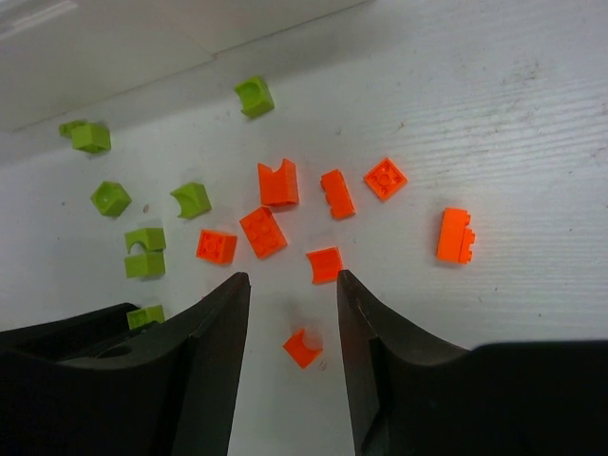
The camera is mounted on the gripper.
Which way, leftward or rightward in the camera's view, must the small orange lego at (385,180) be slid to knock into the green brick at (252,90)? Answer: Leftward
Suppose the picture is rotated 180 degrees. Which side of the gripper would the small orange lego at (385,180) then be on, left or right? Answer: Left
